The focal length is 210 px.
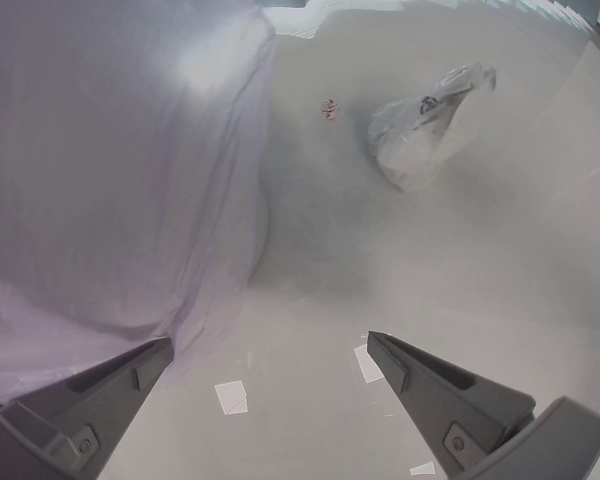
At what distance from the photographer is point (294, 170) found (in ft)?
0.70

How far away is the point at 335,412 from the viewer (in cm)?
15.1

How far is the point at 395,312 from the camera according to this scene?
0.17 metres

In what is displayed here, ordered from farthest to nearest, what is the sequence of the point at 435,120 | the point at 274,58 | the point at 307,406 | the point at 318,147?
the point at 274,58 → the point at 318,147 → the point at 307,406 → the point at 435,120

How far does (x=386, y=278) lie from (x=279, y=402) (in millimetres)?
146

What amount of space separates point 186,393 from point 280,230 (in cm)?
20.6

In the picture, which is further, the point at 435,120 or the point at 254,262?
the point at 254,262

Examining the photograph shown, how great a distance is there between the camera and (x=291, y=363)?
0.17 meters

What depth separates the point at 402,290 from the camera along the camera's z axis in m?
0.17

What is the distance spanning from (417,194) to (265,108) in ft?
0.69

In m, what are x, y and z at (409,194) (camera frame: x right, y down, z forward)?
(0.103, -0.042, 0.185)

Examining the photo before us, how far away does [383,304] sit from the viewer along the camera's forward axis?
0.17 meters

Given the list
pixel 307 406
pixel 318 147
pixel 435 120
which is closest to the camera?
pixel 435 120

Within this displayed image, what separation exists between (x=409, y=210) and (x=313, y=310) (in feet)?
0.41

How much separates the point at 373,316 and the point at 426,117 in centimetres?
15.9

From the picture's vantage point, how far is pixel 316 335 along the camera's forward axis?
0.570 ft

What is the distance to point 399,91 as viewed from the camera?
212 millimetres

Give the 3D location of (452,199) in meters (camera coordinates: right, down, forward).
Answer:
(0.144, -0.037, 0.175)

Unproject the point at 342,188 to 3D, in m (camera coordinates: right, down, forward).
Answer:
(0.041, -0.049, 0.200)

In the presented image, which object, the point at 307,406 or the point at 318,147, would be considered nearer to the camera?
the point at 307,406

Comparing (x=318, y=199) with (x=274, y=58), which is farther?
(x=274, y=58)

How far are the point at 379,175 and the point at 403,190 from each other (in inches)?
1.07

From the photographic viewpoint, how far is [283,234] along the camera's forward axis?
0.661ft
